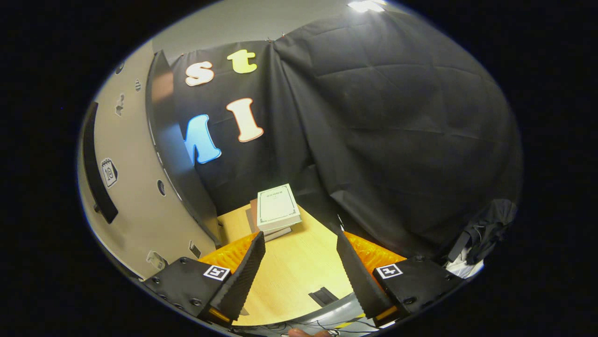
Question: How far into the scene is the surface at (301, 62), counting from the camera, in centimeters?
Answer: 69 cm

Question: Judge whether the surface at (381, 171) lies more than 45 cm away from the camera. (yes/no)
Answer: Yes

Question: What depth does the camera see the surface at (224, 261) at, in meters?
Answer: 0.08 m

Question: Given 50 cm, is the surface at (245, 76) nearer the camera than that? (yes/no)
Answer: No

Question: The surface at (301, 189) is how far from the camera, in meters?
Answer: 1.14 m

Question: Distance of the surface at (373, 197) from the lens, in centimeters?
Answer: 77 cm

